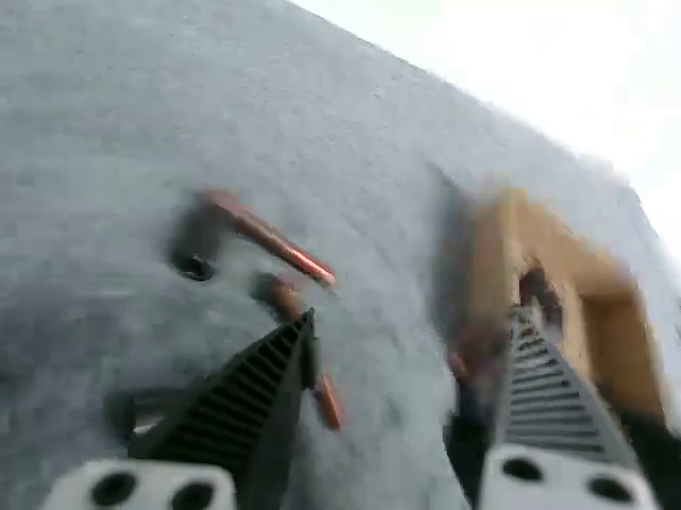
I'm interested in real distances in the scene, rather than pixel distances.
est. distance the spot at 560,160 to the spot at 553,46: 14.6 cm
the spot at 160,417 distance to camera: 16.6 cm
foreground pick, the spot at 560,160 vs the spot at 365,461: the spot at 365,461
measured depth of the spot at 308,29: 41.6 cm
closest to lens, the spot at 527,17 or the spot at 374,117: the spot at 374,117
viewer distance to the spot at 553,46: 52.2 cm
